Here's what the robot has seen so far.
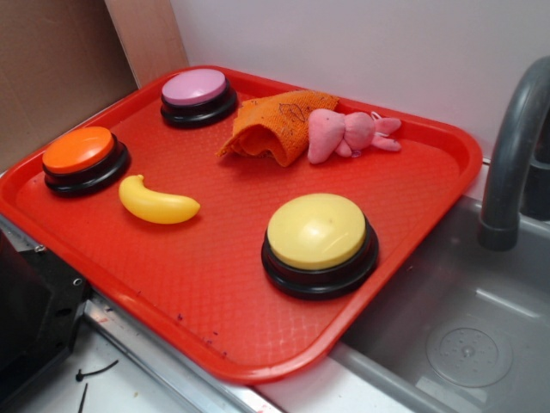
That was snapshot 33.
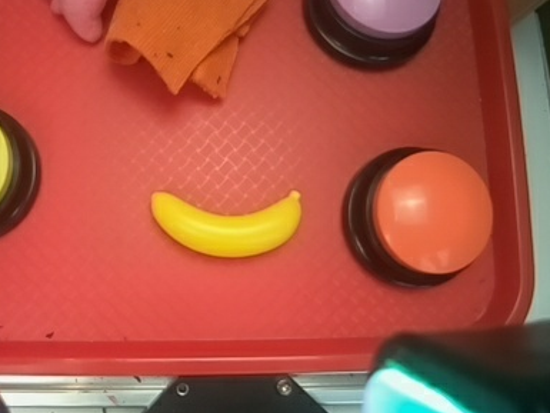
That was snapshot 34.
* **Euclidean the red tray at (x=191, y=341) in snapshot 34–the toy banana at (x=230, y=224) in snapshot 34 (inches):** 3.0
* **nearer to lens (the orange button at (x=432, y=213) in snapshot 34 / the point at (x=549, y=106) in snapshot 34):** orange button at (x=432, y=213) in snapshot 34
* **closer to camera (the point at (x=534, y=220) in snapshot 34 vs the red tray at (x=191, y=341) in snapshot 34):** red tray at (x=191, y=341) in snapshot 34
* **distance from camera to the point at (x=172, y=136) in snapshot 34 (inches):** 11.7
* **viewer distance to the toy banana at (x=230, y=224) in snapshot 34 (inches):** 10.8
